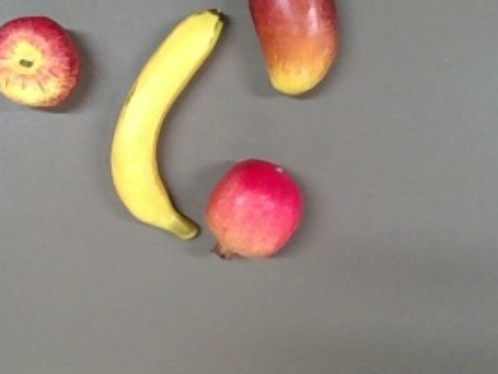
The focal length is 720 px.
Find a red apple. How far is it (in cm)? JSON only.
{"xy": [32, 51], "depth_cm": 56.1}
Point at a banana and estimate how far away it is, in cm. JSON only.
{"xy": [188, 45], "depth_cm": 58.2}
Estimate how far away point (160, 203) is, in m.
0.608
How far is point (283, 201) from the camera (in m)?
0.568
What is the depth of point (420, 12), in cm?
60.6
